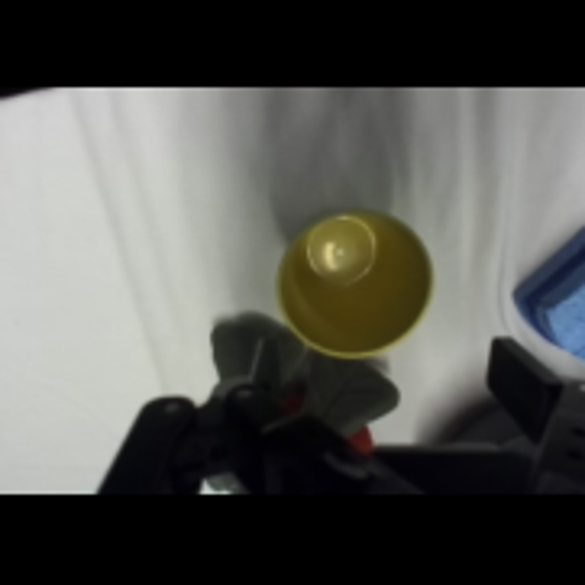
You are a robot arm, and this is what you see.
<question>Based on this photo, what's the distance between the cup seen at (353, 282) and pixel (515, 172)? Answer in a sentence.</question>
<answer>Measured in 3D, the distance from the cup seen at (353, 282) to pixel (515, 172) is 127 millimeters.</answer>
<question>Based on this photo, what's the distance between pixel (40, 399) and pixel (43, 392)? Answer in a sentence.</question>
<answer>Measured in 3D, the distance from pixel (40, 399) to pixel (43, 392) is 7 millimeters.</answer>
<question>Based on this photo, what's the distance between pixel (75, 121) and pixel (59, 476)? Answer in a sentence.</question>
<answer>Measured in 3D, the distance from pixel (75, 121) to pixel (59, 476) is 289 millimeters.</answer>
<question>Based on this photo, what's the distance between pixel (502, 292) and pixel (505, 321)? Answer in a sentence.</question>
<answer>Measured in 3D, the distance from pixel (502, 292) to pixel (505, 321) is 24 millimeters.</answer>
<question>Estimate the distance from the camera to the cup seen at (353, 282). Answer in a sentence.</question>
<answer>In camera coordinates, the cup seen at (353, 282) has a depth of 264 millimeters.</answer>
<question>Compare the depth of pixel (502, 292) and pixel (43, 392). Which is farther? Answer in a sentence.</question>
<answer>For pixel (502, 292) versus pixel (43, 392), the deeper object is pixel (43, 392).</answer>
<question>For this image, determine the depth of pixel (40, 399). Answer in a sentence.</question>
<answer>Along the camera's viewing axis, pixel (40, 399) is 322 millimeters out.</answer>
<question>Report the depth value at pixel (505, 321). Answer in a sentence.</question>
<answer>Pixel (505, 321) sits 280 millimeters from the camera.</answer>
